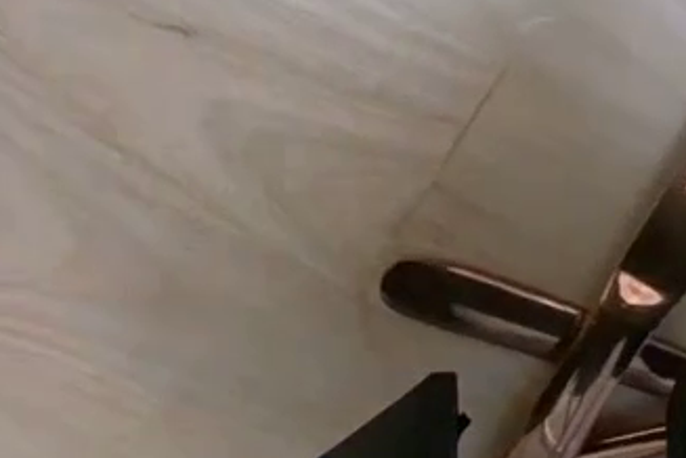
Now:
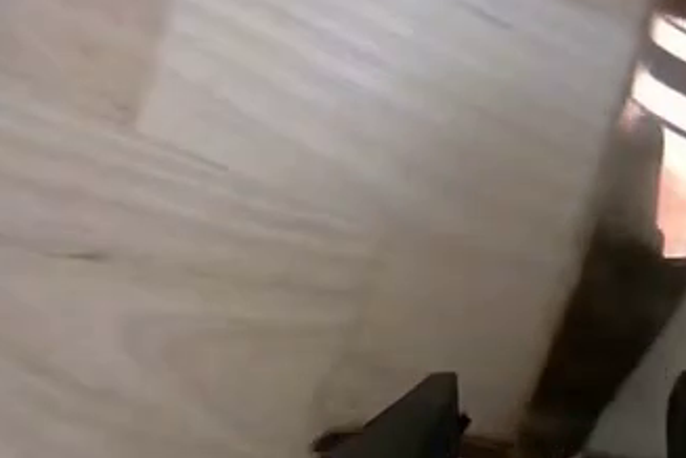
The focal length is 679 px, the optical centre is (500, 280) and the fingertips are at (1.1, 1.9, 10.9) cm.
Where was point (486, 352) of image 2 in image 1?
[581, 206]
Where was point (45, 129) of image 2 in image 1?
out of view
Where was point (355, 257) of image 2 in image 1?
[466, 84]
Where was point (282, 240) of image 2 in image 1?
[391, 50]
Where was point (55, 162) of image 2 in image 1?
out of view
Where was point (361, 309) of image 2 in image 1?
[462, 141]
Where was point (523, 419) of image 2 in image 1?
[601, 286]
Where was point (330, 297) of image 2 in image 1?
[431, 122]
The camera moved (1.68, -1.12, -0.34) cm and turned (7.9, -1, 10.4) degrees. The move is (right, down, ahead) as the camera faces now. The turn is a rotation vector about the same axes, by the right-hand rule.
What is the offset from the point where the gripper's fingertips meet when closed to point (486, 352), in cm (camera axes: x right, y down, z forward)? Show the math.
Match in image 1: (581, 206)
Lens distortion: small
With the camera's turn undone = (581, 206) rotated by (-7.9, 1, -10.4) degrees = (586, 285)
Disparity in x = 586 − 486 = 100 px
Pixels from centre = 586 − 500 = 86 px
Depth = (focal length × move right − pixels from centre × move ahead) / disparity = (679 × 1.68 − 86 × (-0.34)) / 100 = (1140.72 − (-29.24)) / 100 = 1169.96 / 100 = 11.7 cm
Right of the camera = (x − centre x) × depth / focal length = (486 − 500) × 11.7 / 679 = -0.2 cm
Down from the camera = (y − centre y) × depth / focal length = (352 − 280) × 11.7 / 679 = 1.2 cm
From the fingertips = (right, down, depth) − fingertips = (-0.2, 1.2, 11.7) − (1.1, 1.9, 10.9) = (-1.3, -0.7, 0.8) cm
Would closing now pinch that exact spot? maybe
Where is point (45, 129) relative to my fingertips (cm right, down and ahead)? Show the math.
Match in image 1: out of view, so can't triangulate
Depth by eye ≈ 11.1 cm
Right of the camera = (x − centre x) × depth / focal length = (45 − 500) × 11.1 / 679 = -7.4 cm
Down from the camera = (y − centre y) × depth / focal length = (129 − 280) × 11.1 / 679 = -2.5 cm
From the fingertips = (right, down, depth) − fingertips = (-7.4, -2.5, 11.1) − (1.1, 1.9, 10.9) = (-8.5, -4.4, 0.2) cm
Would closing now pinch that exact spot? no
